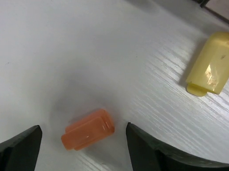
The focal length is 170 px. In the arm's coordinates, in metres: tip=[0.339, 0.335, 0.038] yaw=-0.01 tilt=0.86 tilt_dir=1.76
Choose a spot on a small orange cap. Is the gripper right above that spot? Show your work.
Small orange cap: pixel (88, 130)
Spot straight below the gripper: (84, 128)
Offset right in the image ≈ 0.004 m
Offset up in the image ≈ -0.002 m
Image right, in the arm's axes = (cos(yaw), sin(yaw)) = (cos(-0.01), sin(-0.01)) = (1.000, -0.010)
Image up, in the arm's axes = (-sin(yaw), cos(yaw)) = (0.010, 1.000)
Move = offset right × image right + offset up × image up = 0.004 × (1.000, -0.010) + (-0.002) × (0.010, 1.000) = (0.004, -0.002) m
Goal = tip + move = (0.339, 0.335) + (0.004, -0.002) = (0.343, 0.333) m
Length of the move = √(0.004² + (-0.002)²) = 0.004 m
Lined up (within 0.02 m)? 0.004 < 0.02, so yes
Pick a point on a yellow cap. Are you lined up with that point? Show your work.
Yellow cap: pixel (208, 69)
Spot straight below the gripper: (84, 128)
Offset right in the image ≈ 0.092 m
Offset up in the image ≈ 0.044 m
Image right, in the arm's axes = (cos(yaw), sin(yaw)) = (cos(-0.01), sin(-0.01)) = (1.000, -0.010)
Image up, in the arm's axes = (-sin(yaw), cos(yaw)) = (0.010, 1.000)
Move = offset right × image right + offset up × image up = 0.092 × (1.000, -0.010) + 0.044 × (0.010, 1.000) = (0.092, 0.043) m
Goal = tip + move = (0.339, 0.335) + (0.092, 0.043) = (0.431, 0.378) m
Length of the move = √(0.092² + 0.043²) = 0.102 m
Lined up (within 0.02 m)? 0.102 ≥ 0.02, so no
